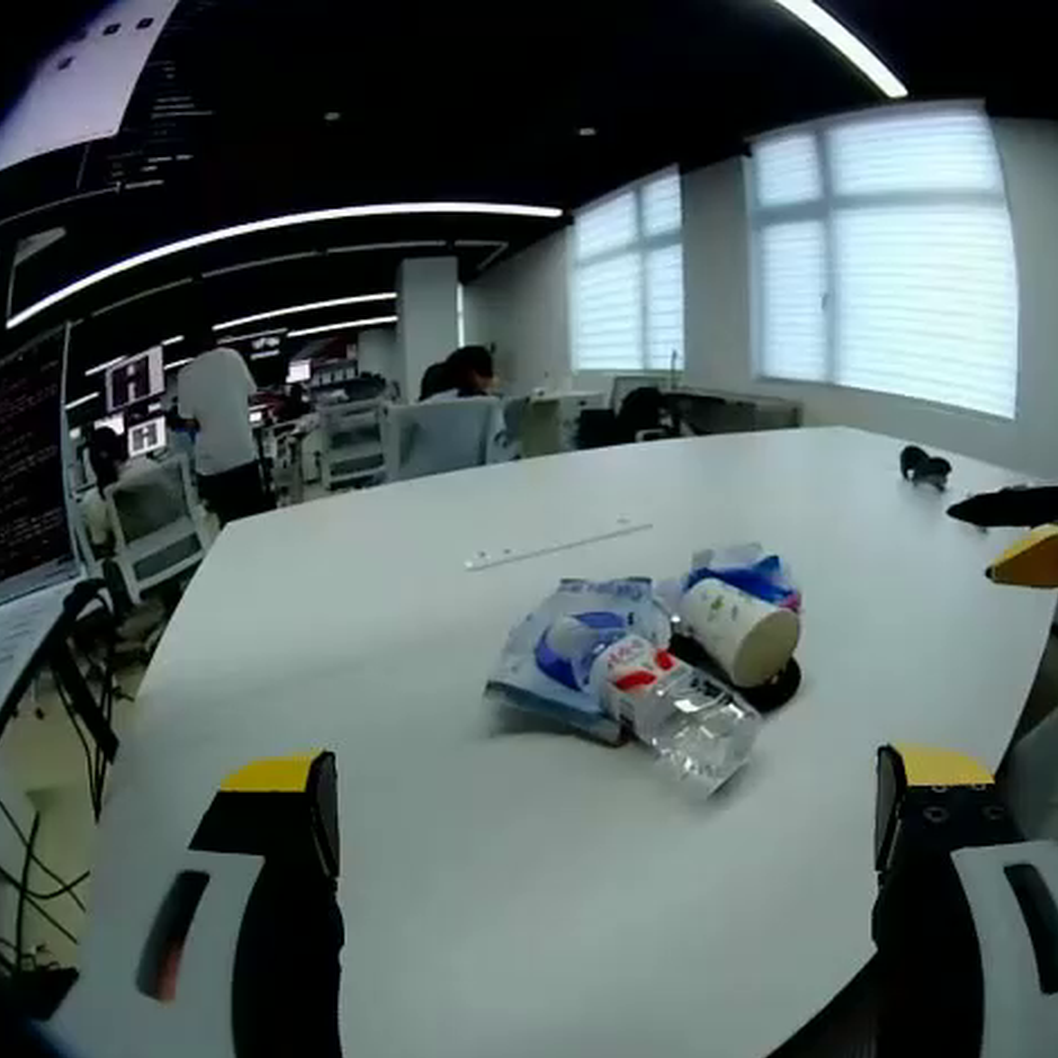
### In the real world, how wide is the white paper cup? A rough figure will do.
6 centimetres

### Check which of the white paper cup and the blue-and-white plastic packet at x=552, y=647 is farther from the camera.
the blue-and-white plastic packet

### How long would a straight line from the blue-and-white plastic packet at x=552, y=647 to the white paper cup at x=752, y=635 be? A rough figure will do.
16 centimetres

